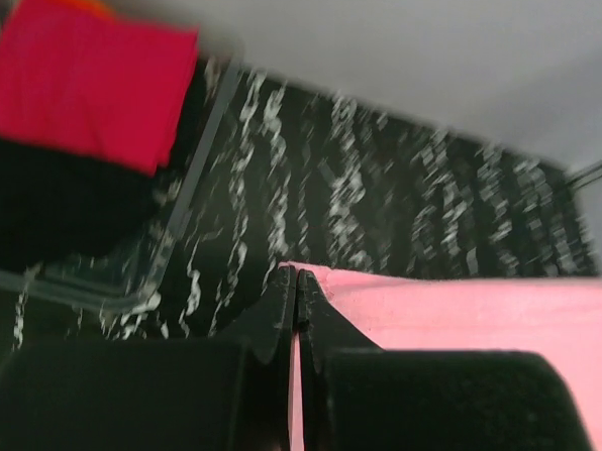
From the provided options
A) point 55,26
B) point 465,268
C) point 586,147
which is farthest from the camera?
point 586,147

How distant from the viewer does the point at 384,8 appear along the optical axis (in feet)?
1.866

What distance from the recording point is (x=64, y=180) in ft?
1.469

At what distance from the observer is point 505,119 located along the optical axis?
0.777 metres

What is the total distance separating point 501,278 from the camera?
69.7 cm

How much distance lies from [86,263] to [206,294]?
14.2 cm

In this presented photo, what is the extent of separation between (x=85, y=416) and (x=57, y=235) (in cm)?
47.2

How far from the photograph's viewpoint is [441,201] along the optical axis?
723 mm

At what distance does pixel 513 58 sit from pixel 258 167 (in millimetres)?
456

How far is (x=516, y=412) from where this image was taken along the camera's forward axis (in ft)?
0.099

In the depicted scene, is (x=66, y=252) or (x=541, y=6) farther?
(x=541, y=6)

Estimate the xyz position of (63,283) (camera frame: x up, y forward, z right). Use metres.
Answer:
(-0.064, 0.431, -0.262)

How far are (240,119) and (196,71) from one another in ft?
0.342

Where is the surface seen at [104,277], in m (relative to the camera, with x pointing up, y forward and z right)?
(-0.061, 0.455, -0.228)

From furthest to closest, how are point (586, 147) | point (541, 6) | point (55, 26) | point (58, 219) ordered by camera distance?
1. point (586, 147)
2. point (541, 6)
3. point (55, 26)
4. point (58, 219)

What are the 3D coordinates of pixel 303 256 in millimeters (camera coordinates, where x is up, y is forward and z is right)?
(-45, 569, 4)

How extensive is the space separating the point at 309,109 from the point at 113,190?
0.370 metres

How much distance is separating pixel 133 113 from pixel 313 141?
29.0cm

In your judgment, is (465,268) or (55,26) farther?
(465,268)

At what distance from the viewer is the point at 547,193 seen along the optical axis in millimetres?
857

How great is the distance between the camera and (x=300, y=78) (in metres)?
0.694

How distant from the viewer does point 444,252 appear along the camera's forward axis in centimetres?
67.3

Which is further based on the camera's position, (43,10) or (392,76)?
(392,76)
